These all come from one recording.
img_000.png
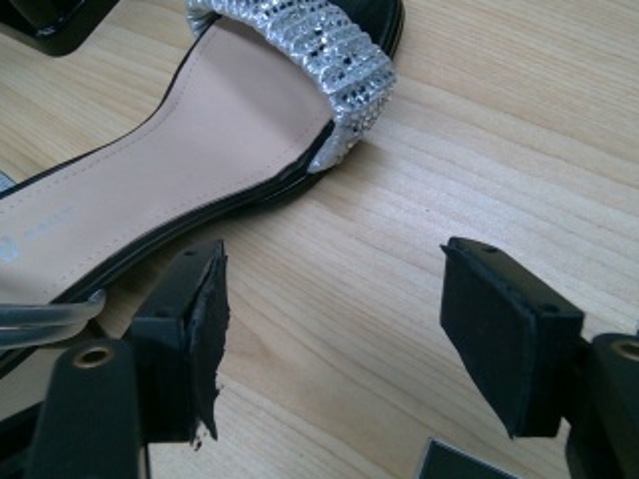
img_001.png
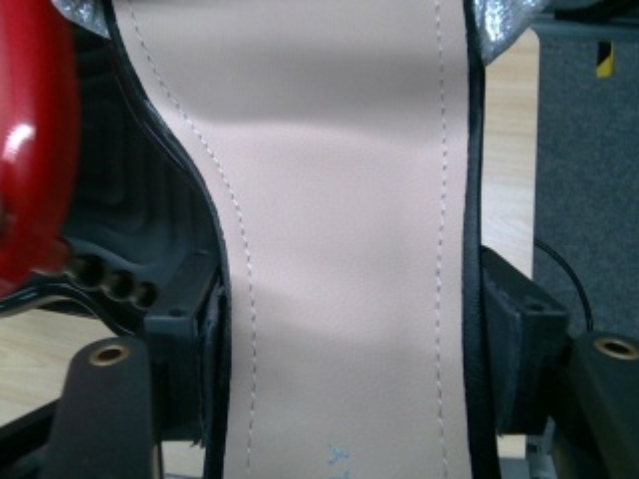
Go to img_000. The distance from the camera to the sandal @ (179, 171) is 15 cm.
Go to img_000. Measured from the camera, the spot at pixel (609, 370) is 6 cm away.
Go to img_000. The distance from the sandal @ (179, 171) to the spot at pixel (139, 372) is 10 cm.
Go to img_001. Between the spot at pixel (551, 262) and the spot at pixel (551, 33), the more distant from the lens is the spot at pixel (551, 33).
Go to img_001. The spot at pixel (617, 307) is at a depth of 99 cm.
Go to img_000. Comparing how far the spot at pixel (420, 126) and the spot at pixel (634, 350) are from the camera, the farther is the spot at pixel (420, 126).
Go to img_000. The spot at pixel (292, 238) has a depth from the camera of 17 cm.
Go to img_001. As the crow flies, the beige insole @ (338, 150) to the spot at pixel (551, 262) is 110 cm.
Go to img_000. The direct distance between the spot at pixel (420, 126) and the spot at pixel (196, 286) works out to 13 cm.
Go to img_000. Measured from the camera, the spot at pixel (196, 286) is 8 cm away.
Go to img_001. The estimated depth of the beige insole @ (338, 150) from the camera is 7 cm.
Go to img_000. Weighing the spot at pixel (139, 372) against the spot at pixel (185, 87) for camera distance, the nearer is the spot at pixel (139, 372).
